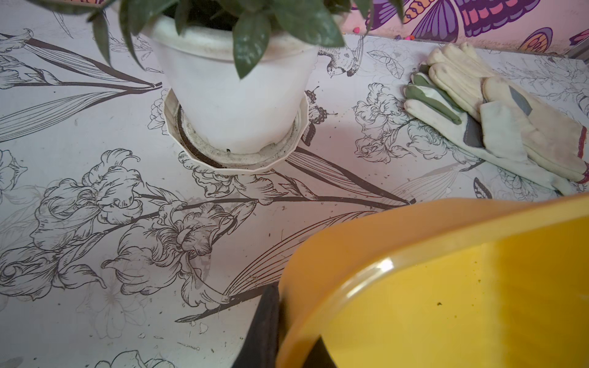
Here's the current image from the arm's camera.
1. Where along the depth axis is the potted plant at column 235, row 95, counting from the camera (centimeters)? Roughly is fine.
15 cm.
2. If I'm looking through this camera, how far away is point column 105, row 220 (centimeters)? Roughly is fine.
20 cm.
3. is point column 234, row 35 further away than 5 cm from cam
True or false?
True.
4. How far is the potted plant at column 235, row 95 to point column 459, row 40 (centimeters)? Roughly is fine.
50 cm.
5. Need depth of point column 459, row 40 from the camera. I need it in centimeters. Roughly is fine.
41 cm.
